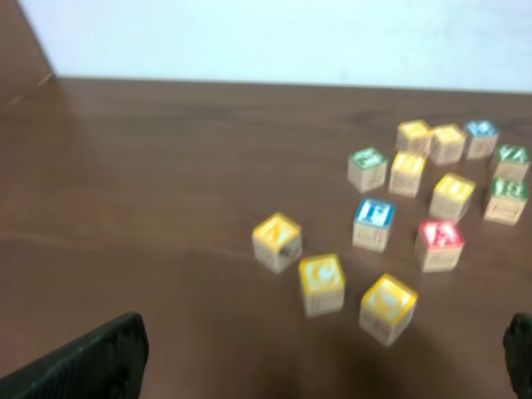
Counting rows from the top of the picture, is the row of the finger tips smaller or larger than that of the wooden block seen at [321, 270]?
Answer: Larger.
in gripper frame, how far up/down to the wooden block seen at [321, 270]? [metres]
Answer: Down by 0.097 m.
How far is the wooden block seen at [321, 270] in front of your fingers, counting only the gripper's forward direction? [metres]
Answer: Around 0.160 m.
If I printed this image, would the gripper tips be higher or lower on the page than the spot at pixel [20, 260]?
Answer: Lower.
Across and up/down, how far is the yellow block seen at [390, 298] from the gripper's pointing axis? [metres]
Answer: Right by 0.049 m, then down by 0.105 m.
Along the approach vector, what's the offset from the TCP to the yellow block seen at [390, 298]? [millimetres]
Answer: Around 137 mm.
